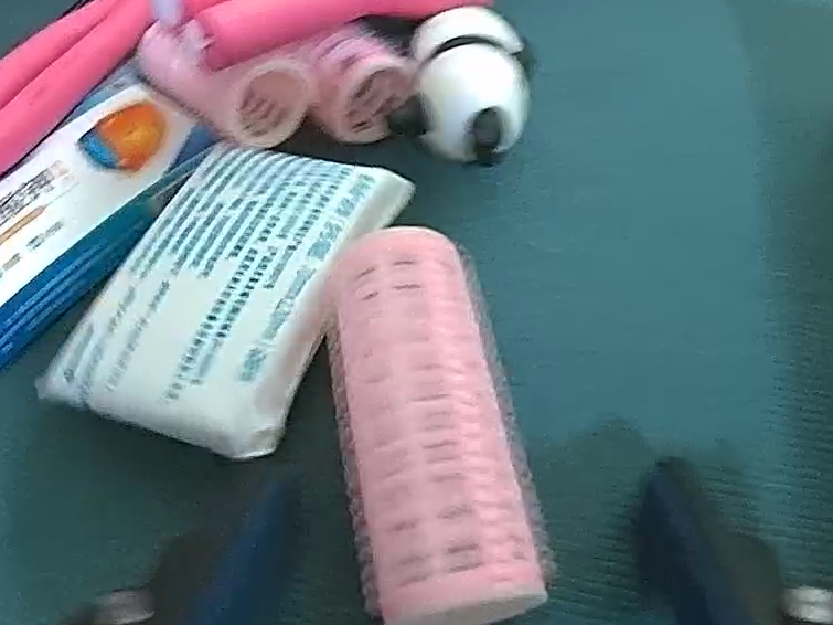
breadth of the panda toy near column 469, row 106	0.029 metres.
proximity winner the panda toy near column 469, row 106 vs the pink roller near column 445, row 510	The pink roller.
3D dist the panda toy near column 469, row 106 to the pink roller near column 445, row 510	0.100 metres.
